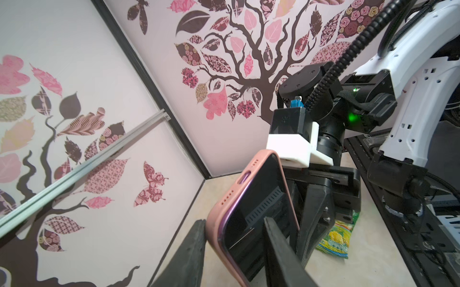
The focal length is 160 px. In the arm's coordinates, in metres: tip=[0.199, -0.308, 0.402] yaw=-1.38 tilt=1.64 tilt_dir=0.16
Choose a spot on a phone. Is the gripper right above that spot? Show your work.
Phone: at (261, 211)
Where the gripper would land: (231, 229)
Gap right in the picture ~ 0.018 m
Gap up in the picture ~ 0.014 m
Picture right, in the arm's axes = (cos(yaw), sin(yaw)) = (cos(-1.38), sin(-1.38)) = (0.190, -0.982)
Picture up, in the arm's axes = (-sin(yaw), cos(yaw)) = (0.982, 0.190)
Move = gap right * picture right + gap up * picture up = 0.018 * (0.190, -0.982) + 0.014 * (0.982, 0.190) = (0.017, -0.015) m
Target = tip + move = (0.199, -0.308) + (0.017, -0.015) = (0.216, -0.323) m
Length of the move = sqrt(0.017**2 + (-0.015)**2) = 0.023 m
Lined up (within 0.02 m)? 0.023 >= 0.02, so no
